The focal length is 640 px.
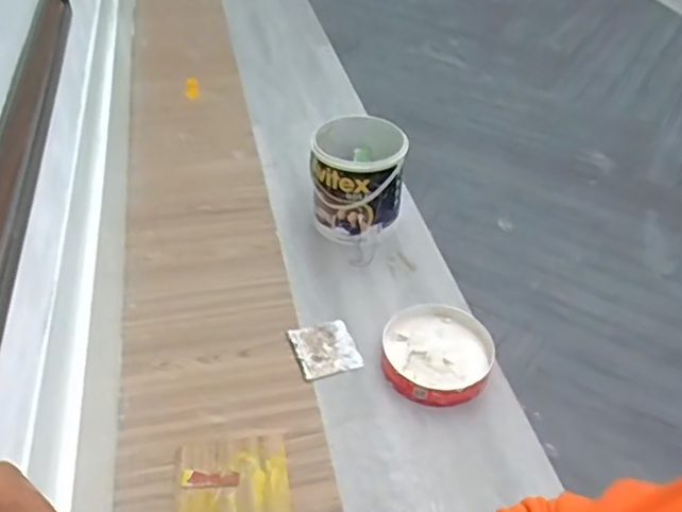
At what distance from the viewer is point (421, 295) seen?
46.42 inches

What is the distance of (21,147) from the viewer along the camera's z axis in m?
0.70

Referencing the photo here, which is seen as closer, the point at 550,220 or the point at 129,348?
the point at 129,348

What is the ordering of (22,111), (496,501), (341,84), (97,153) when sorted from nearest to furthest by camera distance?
1. (22,111)
2. (496,501)
3. (97,153)
4. (341,84)

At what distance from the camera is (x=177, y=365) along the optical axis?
3.375 feet

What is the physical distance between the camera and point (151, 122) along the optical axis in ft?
5.21

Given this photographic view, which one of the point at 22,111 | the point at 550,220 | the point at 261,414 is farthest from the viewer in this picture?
the point at 550,220

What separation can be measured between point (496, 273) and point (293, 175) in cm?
50.4

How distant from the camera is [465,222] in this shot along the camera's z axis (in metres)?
1.29

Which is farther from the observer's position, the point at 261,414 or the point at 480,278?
the point at 480,278

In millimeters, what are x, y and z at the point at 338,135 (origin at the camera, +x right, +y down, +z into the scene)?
(-5, -239, 1277)

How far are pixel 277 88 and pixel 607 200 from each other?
90.0 centimetres

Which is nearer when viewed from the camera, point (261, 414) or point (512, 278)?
point (261, 414)

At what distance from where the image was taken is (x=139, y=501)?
85.8cm

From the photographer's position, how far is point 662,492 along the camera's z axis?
0.31 meters

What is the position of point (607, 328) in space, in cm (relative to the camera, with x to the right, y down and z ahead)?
(45.6, 12.5, 110.3)

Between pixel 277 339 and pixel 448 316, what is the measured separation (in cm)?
28.9

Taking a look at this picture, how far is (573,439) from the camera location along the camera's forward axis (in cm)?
93.4

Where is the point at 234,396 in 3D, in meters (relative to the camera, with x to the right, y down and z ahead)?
(-0.163, 0.215, 0.983)

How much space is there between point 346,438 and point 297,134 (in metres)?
0.84

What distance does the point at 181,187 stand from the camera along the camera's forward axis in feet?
4.60

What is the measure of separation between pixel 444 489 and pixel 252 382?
1.081ft

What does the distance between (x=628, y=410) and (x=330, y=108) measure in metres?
1.03
